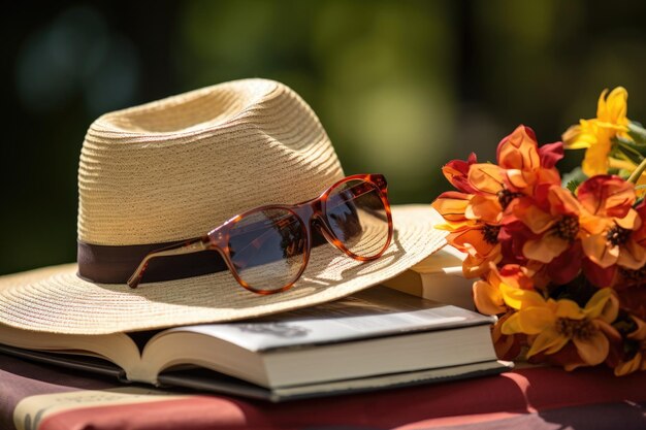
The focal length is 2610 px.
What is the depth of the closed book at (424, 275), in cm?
162.9
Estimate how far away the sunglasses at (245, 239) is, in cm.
160.4
